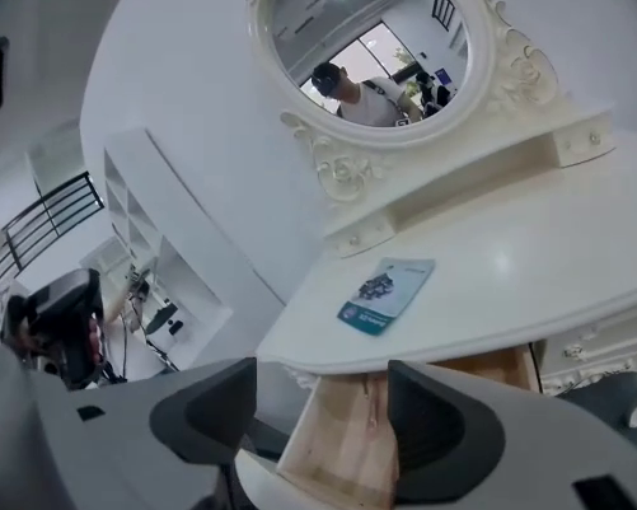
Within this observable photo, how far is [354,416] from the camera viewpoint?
0.27m

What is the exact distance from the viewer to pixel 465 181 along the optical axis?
0.34 metres

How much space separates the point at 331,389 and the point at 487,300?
28.5 cm

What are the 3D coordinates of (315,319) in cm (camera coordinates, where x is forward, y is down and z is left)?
(36.0, 12.6, 0.5)

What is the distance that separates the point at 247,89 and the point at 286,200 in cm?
40.3

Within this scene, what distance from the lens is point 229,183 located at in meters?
0.76

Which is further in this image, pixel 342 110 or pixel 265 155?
pixel 265 155

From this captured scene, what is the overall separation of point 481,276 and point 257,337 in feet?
3.19

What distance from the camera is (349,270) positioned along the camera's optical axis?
447mm

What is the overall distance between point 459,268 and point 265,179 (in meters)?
0.67

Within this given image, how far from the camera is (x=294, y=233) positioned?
2.542 ft

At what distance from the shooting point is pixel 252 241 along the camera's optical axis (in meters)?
0.91

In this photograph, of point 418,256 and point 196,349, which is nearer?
point 418,256

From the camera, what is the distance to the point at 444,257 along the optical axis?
0.26 metres

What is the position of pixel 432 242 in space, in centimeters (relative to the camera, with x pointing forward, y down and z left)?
(31.4, -2.4, -20.4)

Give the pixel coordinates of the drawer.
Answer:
[345,453]

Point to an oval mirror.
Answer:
(364,33)

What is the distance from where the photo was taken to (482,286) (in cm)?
17.7
